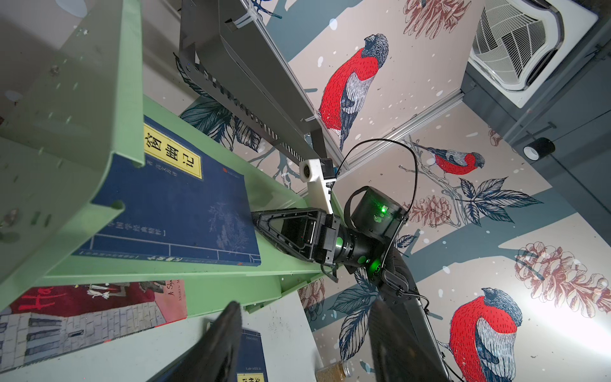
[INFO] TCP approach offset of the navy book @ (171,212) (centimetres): 9.6
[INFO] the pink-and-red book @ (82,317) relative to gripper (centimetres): 22.5 to the left, then 12.2 down, then 7.6 forward
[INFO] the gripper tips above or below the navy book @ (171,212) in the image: below
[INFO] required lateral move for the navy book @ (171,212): left
